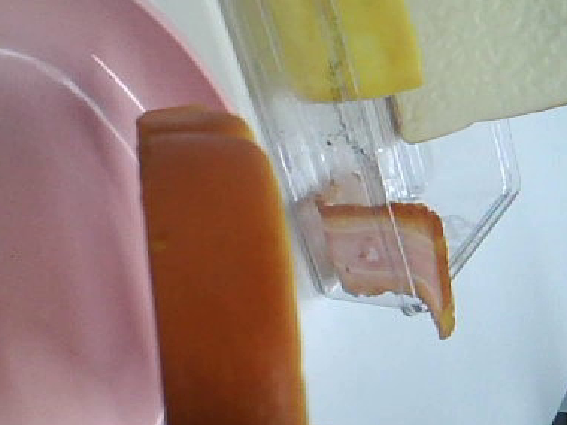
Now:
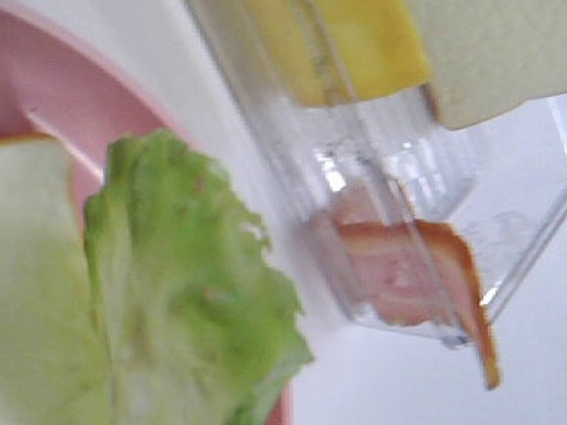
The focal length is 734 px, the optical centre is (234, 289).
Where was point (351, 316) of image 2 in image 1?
[322, 289]
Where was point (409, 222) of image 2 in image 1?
[387, 203]
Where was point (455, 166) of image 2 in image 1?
[409, 175]
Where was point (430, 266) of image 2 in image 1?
[402, 241]
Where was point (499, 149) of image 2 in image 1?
[444, 165]
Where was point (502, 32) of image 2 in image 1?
[462, 63]
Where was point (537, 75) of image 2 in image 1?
[487, 102]
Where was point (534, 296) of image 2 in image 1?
[460, 296]
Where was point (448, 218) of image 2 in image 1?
hidden
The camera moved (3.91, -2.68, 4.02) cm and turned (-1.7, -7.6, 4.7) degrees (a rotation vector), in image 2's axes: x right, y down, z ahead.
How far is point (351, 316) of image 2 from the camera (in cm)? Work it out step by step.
Match in image 1: (322, 289)
Lens distortion: small
Corrected for the turn = (322, 289) rotated by (1.7, 7.6, -4.7) degrees = (422, 255)
Parallax in x = 422 − 351 = 71 px
Pixels from centre = 422 − 234 = 188 px
Depth = (focal length × move right − pixels from centre × move ahead) / parallax = (734 × 3.91 − 188 × 4.02) / 71 = (2869.94 − 755.76) / 71 = 2114.18 / 71 = 29.8 cm
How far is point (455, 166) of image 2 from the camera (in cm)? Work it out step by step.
Match in image 1: (409, 175)
Lens distortion: small
Corrected for the turn = (409, 175) rotated by (1.7, 7.6, -4.7) degrees = (506, 129)
Parallax in x = 506 − 455 = 51 px
Pixels from centre = 506 − 234 = 272 px
Depth = (focal length × move right − pixels from centre × move ahead) / parallax = (734 × 3.91 − 272 × 4.02) / 51 = (2869.94 − 1093.44) / 51 = 1776.5 / 51 = 34.8 cm
